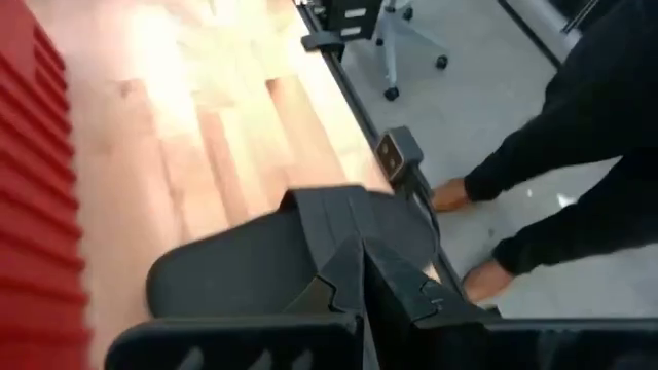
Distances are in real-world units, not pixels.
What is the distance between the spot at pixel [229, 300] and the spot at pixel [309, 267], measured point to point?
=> Roughly 7.3 centimetres in a straight line.
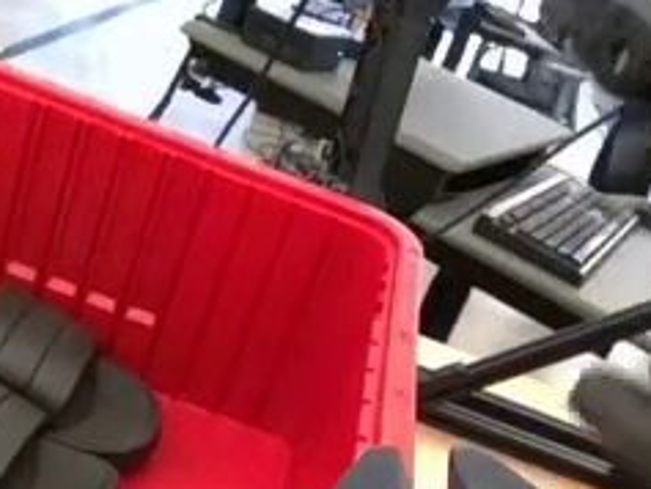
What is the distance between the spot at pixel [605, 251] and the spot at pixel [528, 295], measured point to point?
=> Roughly 17.8 centimetres in a straight line.
